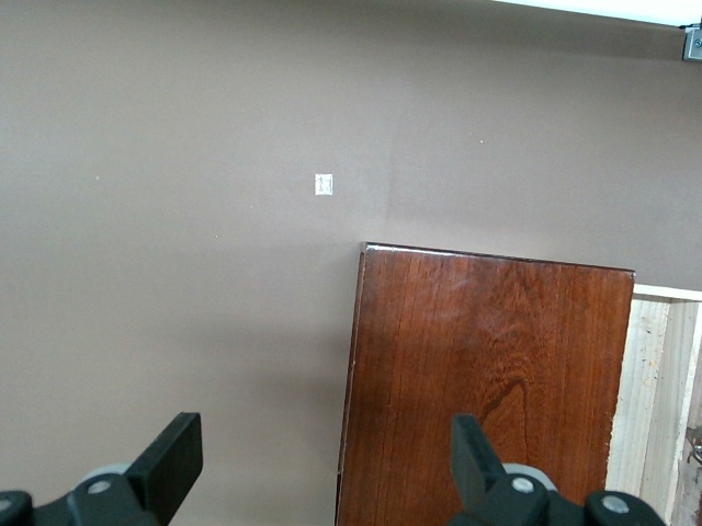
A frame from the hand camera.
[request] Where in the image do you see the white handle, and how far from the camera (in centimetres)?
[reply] Not in the image.
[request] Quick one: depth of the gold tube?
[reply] Gold tube not found.
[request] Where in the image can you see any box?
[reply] (482, 384)
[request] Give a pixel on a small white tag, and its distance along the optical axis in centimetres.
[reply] (325, 184), 59.2cm
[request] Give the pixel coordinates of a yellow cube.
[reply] No yellow cube in this image.
